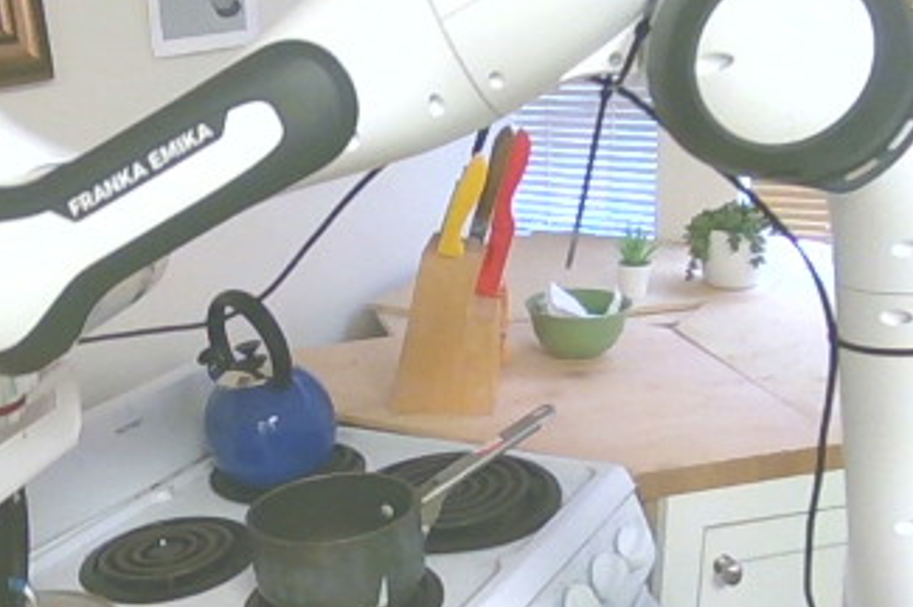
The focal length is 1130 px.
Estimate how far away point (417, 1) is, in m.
0.54
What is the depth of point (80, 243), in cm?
56.5
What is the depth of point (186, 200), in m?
0.56
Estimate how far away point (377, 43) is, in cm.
54.5
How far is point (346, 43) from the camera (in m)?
0.54
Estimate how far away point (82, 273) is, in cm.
57.0
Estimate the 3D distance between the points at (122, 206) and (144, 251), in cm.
2.4
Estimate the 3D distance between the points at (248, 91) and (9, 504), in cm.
36.9
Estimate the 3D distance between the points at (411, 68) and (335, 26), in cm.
4.2
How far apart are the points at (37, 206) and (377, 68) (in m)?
0.18
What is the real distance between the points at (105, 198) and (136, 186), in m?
0.02
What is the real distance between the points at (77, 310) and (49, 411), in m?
0.24
